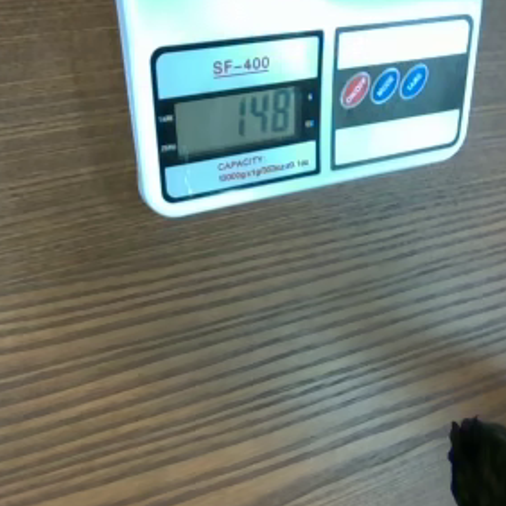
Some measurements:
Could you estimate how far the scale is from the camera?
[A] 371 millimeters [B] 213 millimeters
[B] 213 millimeters
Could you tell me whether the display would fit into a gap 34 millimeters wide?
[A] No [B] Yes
[B] Yes
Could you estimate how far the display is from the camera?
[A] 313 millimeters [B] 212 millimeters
[B] 212 millimeters
